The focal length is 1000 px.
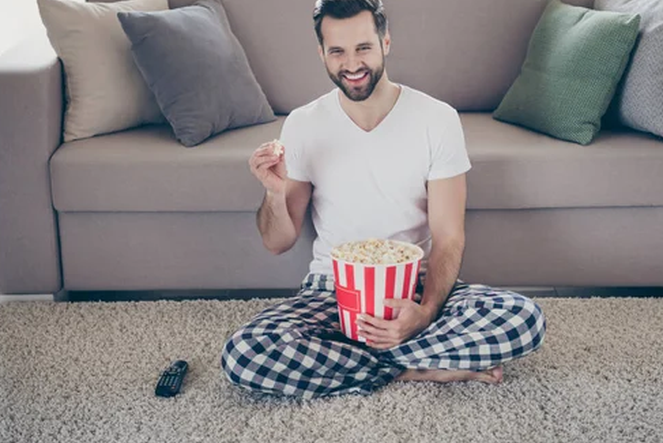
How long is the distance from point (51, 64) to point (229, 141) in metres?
0.52

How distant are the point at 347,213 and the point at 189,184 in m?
0.56

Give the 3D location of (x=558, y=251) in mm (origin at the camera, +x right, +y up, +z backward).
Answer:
(616, -81, -2694)

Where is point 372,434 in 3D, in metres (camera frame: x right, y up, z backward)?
(0.08, -0.43, -2.01)

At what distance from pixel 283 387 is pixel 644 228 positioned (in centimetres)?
114

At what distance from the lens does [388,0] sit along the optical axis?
3080 millimetres

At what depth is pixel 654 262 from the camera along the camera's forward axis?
269 centimetres

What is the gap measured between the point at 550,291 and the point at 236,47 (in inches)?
45.4

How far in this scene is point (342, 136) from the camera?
2253mm

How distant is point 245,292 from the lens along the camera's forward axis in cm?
287

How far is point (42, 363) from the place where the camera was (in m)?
2.38

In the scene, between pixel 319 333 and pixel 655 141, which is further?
pixel 655 141

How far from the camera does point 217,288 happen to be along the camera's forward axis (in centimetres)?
279

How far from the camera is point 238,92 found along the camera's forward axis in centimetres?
286

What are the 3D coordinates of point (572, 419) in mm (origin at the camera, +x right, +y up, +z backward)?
(497, -407, -2050)

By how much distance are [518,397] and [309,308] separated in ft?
1.64

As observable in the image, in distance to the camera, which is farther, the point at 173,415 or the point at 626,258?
the point at 626,258

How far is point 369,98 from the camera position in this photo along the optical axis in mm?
2233

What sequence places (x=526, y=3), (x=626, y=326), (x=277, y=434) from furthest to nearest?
(x=526, y=3) > (x=626, y=326) > (x=277, y=434)

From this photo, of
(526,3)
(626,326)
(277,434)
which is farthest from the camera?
(526,3)

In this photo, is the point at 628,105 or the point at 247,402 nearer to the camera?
the point at 247,402

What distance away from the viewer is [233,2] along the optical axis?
3.09 m

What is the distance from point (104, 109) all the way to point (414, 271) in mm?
1193
